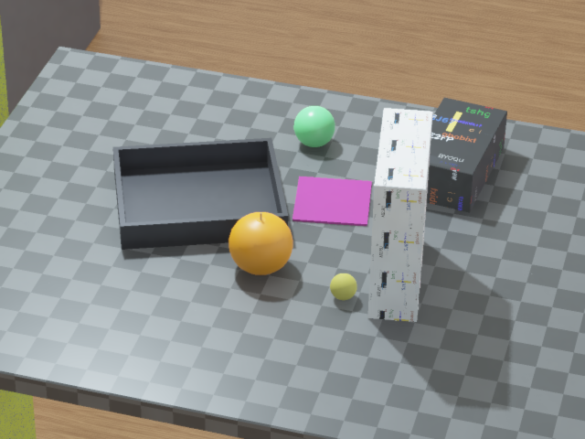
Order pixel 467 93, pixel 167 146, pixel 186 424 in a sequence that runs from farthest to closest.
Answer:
pixel 467 93, pixel 167 146, pixel 186 424

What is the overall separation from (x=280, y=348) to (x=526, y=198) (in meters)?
0.45

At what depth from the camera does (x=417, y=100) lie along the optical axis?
4312 mm

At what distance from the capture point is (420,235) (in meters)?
2.31

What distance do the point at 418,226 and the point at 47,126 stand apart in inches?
25.95

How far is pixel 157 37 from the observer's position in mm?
4508

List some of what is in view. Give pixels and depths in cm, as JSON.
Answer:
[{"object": "box", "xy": [462, 152], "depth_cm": 257.5}]

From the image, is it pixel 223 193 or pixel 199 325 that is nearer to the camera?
pixel 199 325

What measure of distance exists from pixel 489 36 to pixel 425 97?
1.025 feet

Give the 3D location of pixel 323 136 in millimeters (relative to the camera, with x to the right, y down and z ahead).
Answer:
(42, -113, 2657)

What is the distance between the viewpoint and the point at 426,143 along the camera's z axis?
7.690ft

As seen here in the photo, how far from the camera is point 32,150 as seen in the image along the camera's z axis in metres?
2.67

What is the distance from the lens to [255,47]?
176.46 inches

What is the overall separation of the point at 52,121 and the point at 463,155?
1.926 ft

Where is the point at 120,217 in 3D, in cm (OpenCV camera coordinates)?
(-22.0, -0.3, 248.8)

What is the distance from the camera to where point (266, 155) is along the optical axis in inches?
104.20

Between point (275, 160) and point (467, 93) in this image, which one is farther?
point (467, 93)

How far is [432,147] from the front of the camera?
2.58 metres
